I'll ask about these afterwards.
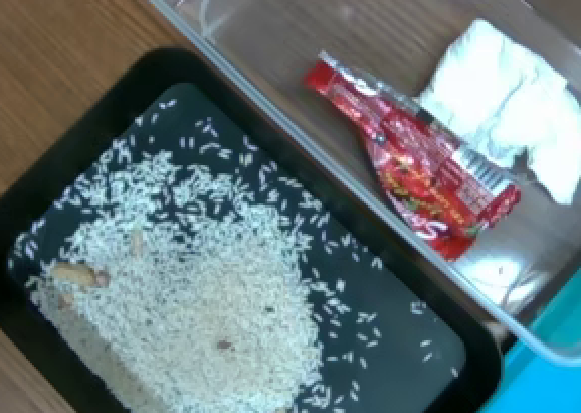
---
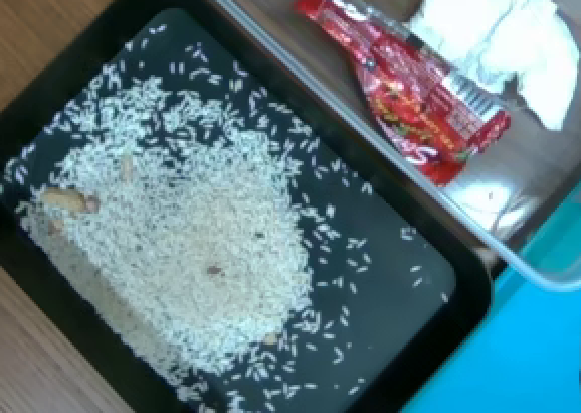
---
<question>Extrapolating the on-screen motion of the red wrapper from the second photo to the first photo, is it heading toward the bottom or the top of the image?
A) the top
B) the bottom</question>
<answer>B</answer>
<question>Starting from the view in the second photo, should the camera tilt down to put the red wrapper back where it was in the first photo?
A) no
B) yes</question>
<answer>A</answer>
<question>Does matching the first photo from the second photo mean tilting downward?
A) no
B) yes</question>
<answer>A</answer>
